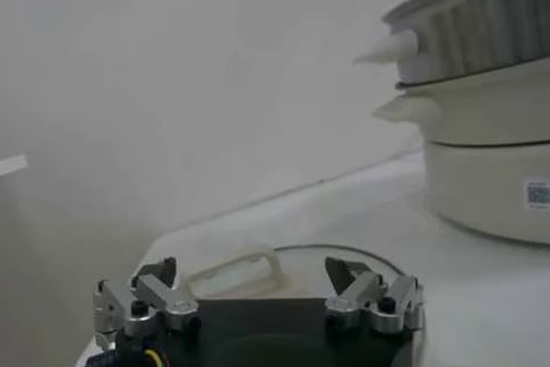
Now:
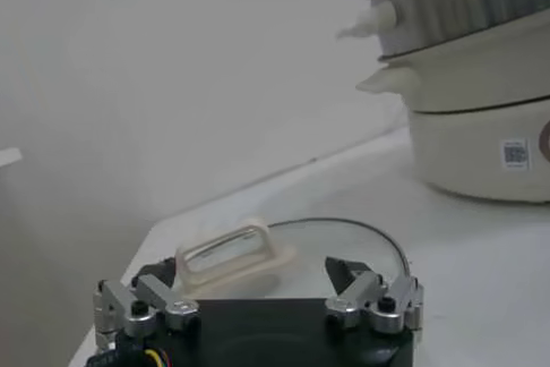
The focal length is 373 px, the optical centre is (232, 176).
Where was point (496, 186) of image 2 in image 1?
[515, 226]
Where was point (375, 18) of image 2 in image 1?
[394, 46]
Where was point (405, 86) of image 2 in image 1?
[424, 116]
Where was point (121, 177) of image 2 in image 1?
[126, 188]
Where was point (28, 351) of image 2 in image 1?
[21, 360]
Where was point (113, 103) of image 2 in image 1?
[122, 114]
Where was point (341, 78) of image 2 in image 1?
[353, 100]
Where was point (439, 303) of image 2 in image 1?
[455, 350]
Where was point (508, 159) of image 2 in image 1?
[531, 199]
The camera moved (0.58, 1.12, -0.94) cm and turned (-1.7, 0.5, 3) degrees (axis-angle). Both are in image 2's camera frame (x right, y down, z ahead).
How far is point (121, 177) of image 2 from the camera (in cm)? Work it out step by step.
Same point in image 1: (126, 188)
Lens distortion: small
Corrected for the turn = (126, 188) rotated by (1.7, -0.5, -3) degrees = (123, 183)
Parallax in y = 183 - 177 = 6 px, too small to triangulate
Depth by eye ≈ 70.9 cm
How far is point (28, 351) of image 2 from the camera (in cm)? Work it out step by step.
Same point in image 1: (21, 360)
Lens distortion: small
Corrected for the turn = (21, 360) rotated by (1.7, -0.5, -3) degrees = (29, 358)
Parallax in y = 358 - 351 = 7 px, too small to triangulate
Depth by eye ≈ 79.8 cm
